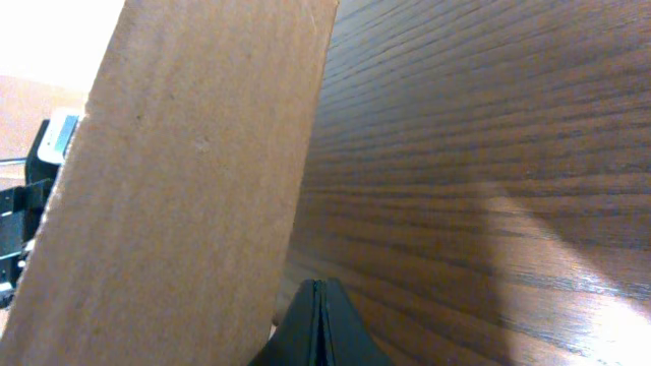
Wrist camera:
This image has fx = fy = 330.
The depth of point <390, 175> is 17 cm.
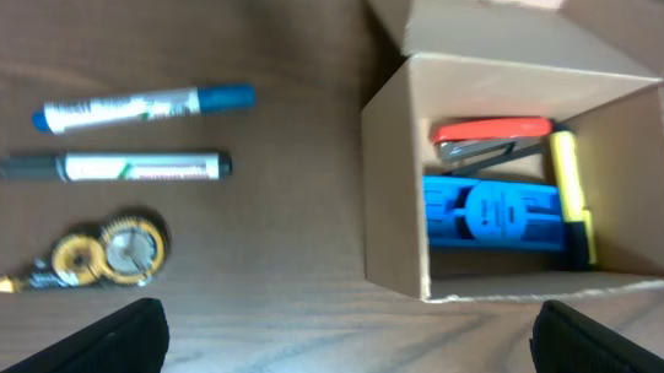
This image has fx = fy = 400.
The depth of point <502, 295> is 22 cm.
